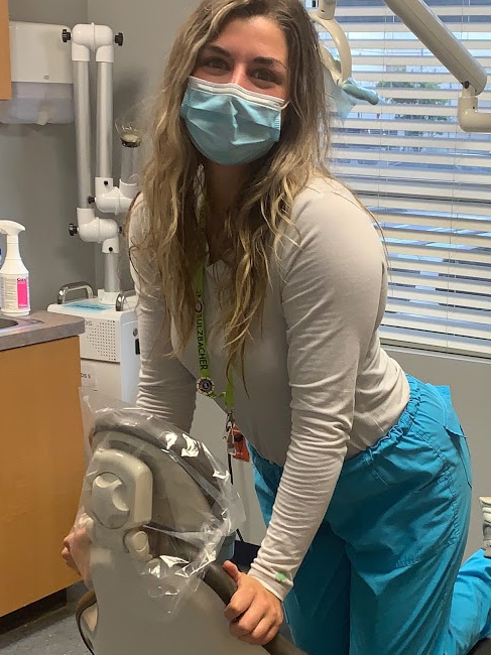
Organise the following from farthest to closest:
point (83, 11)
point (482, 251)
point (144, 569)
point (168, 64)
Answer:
1. point (83, 11)
2. point (482, 251)
3. point (168, 64)
4. point (144, 569)

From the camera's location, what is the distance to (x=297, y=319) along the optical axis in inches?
58.9

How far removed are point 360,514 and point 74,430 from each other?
164 cm

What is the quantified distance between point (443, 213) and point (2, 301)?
1261mm

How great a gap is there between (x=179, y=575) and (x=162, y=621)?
0.09 m

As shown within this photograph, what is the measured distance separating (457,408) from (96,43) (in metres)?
1.45

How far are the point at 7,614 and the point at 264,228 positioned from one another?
6.34 feet

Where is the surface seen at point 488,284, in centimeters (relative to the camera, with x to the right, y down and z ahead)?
(66, -11, 312)

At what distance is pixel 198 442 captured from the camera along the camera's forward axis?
4.31 ft

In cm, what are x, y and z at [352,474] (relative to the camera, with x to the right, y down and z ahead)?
(15, 21, 163)

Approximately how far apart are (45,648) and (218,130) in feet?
6.17

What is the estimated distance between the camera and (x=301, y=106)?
159 centimetres

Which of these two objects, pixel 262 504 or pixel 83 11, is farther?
pixel 83 11

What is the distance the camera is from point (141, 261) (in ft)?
5.44

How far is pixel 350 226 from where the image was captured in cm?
150

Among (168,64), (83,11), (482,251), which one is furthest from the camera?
(83,11)

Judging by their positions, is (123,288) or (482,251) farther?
(123,288)

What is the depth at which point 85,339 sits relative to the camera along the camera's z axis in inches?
135

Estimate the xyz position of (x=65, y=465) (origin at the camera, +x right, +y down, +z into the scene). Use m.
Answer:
(-0.49, 0.38, 3.16)

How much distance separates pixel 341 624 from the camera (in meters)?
1.79

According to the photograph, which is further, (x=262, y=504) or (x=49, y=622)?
(x=49, y=622)

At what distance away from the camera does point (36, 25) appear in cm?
341

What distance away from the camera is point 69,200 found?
3760 millimetres
